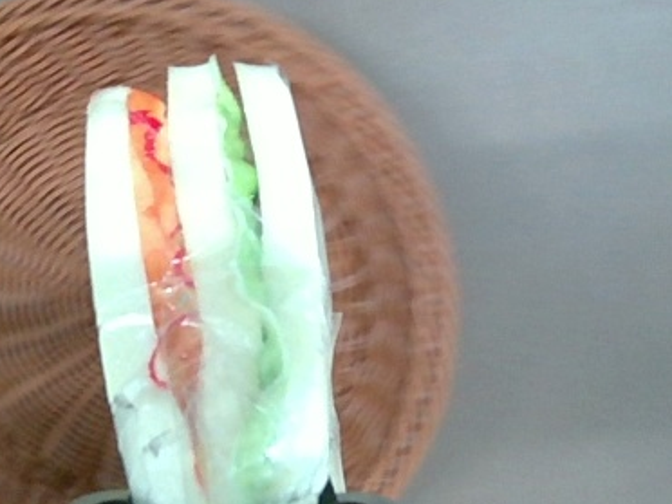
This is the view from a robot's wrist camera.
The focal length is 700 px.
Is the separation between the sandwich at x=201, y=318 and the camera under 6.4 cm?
no
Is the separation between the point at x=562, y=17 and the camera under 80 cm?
yes
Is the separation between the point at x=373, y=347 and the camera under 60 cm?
yes
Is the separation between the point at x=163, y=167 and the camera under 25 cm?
yes
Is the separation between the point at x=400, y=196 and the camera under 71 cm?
yes
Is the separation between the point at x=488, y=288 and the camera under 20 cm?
no
